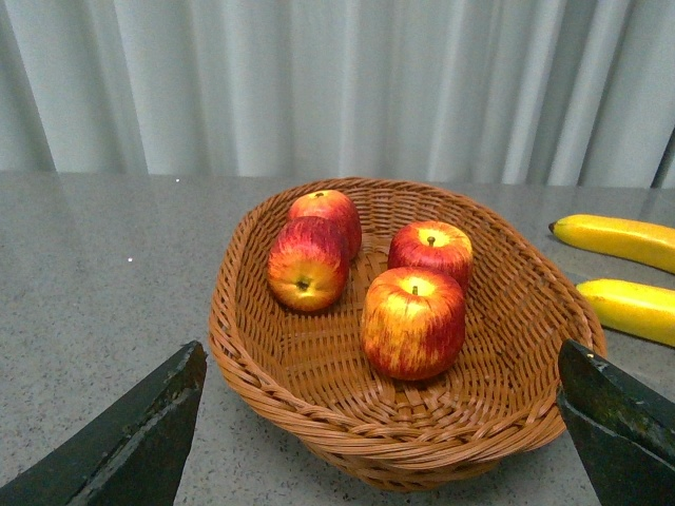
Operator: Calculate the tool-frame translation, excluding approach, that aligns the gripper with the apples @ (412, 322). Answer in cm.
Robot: You'd move 3.5 cm to the right and 8.3 cm down.
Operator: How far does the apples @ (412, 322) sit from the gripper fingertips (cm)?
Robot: I estimate 14.6 cm.
